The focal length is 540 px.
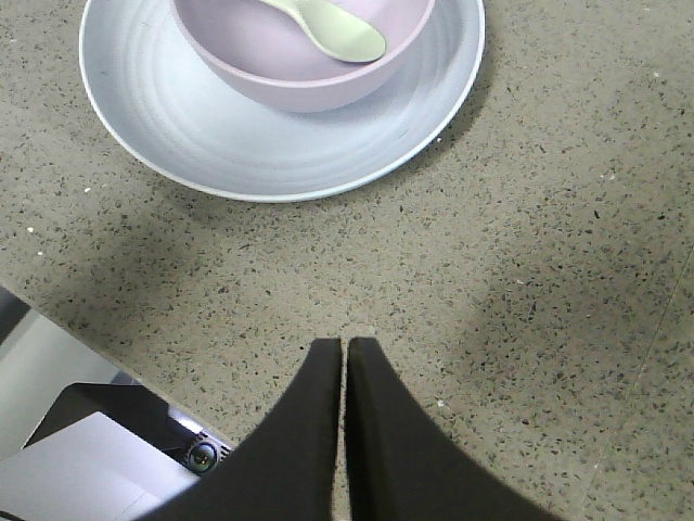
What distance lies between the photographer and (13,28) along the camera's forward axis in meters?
0.337

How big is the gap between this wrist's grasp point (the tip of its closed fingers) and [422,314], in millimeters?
147

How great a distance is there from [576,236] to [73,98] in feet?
0.958

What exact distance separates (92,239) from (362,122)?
15.6 cm

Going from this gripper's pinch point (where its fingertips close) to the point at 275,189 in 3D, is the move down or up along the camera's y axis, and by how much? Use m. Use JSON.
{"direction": "up", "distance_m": 0.058}

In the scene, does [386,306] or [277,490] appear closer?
[277,490]

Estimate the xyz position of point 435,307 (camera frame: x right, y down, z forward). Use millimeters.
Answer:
(43, 31, 264)

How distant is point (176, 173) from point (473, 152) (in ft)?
0.517

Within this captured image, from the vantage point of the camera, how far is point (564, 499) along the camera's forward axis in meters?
0.232

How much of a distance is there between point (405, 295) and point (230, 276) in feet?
0.291

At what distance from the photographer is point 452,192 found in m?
0.286

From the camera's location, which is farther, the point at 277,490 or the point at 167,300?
the point at 167,300

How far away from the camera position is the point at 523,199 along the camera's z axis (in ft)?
0.932

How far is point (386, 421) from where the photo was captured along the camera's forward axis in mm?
82

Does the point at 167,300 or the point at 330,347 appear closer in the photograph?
the point at 330,347

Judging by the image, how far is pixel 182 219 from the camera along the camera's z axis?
0.932 ft

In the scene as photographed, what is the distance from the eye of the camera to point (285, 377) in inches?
10.01

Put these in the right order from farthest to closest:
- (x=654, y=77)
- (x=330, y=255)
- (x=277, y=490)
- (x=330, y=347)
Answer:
(x=654, y=77)
(x=330, y=255)
(x=330, y=347)
(x=277, y=490)

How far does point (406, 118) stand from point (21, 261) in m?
0.215

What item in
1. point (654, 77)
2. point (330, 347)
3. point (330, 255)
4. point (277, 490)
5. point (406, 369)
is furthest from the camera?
point (654, 77)

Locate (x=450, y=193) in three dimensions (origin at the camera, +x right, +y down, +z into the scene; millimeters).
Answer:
(55, -28, 287)

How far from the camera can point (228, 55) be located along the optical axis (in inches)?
11.68

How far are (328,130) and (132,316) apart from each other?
0.140m

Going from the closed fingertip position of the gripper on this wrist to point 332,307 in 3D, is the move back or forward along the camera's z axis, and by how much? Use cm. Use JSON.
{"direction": "forward", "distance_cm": 14.4}

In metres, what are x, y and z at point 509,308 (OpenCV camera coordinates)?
(0.079, 0.031, 0.263)

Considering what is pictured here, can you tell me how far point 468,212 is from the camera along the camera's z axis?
282 mm

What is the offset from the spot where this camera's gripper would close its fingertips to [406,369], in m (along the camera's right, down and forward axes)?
(0.027, 0.029, 0.132)
